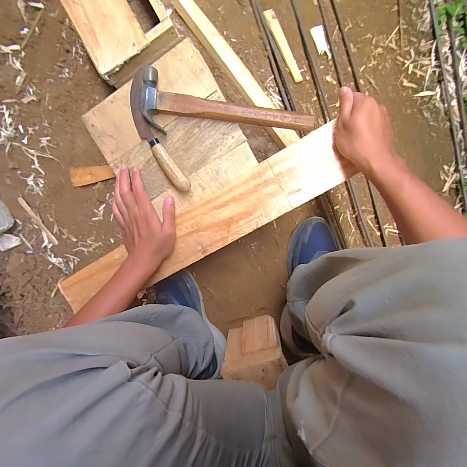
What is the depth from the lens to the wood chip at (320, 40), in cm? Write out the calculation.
Opposite edges: (318, 25), (329, 59)
Physical span across the line of sight ≈ 7.8 cm
Span in the image = √((329 − 318)² + (59 − 25)²) = 36 px
Focal length ≈ 240 px
Depth = focal length × physical span ÷ span in the image = 240 × 7.8 ÷ 36 = 52.0 cm
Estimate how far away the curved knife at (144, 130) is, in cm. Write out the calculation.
Opposite edges: (143, 66), (180, 191)
Physical span across the line of sight ≈ 21.7 cm
Span in the image = √((180 − 143)² + (191 − 66)²) = 130 px
Depth = focal length × physical span ÷ span in the image = 240 × 21.7 ÷ 130 = 40.1 cm
